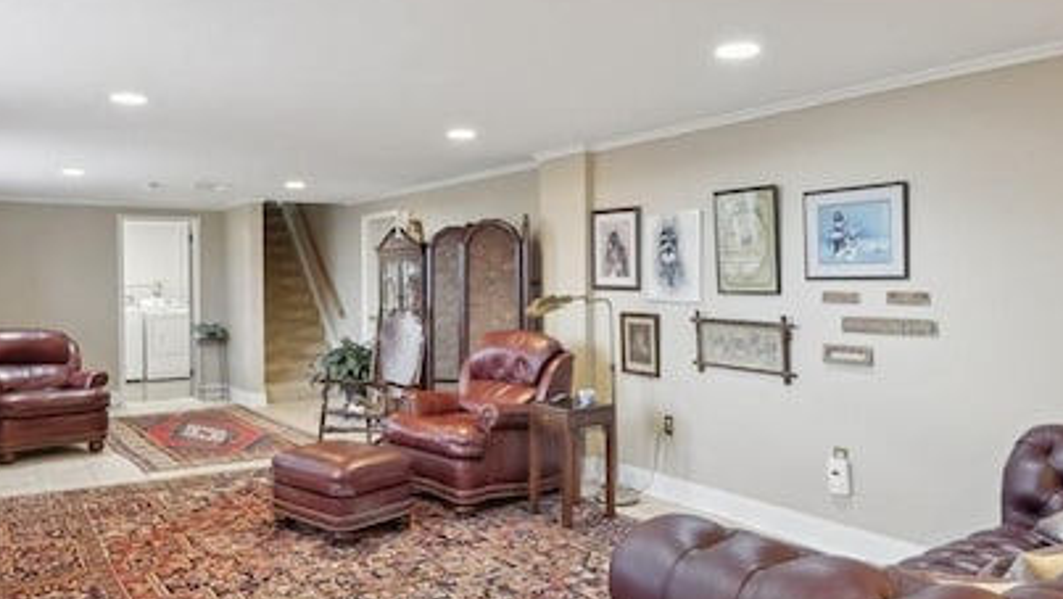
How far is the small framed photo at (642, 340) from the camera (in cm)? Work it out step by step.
Opposite edges: (640, 312), (641, 376)
True size ≈ 40.3 cm
Size in the image = √((641 - 640)² + (376 - 312)²) = 64 px
Focal length ≈ 790 px
Depth = focal length · true size / size in the image = 790 · 40.3 / 64 = 497.5 cm
